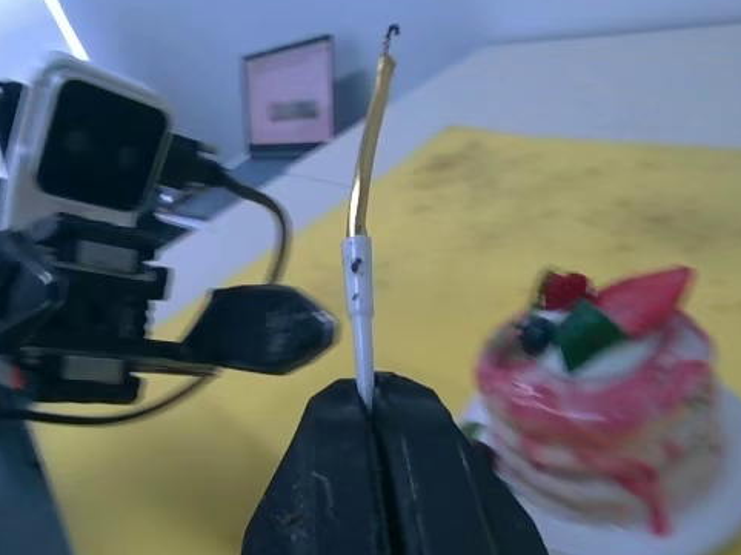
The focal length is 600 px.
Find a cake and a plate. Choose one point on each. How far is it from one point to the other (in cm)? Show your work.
Cake: at (600, 388), depth ≈ 20.5 cm
Plate: at (583, 549), depth ≈ 22.4 cm
Difference in the image plane ≈ 6.2 cm
Depth difference = 22.4 − 20.5 = 1.9 cm
Distance = √(difference in the image plane² + depth difference²) = √(6.2² + 1.9²) = 6.5 cm
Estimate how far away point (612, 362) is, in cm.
20.6
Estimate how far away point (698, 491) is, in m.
0.22
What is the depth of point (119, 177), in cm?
22.2
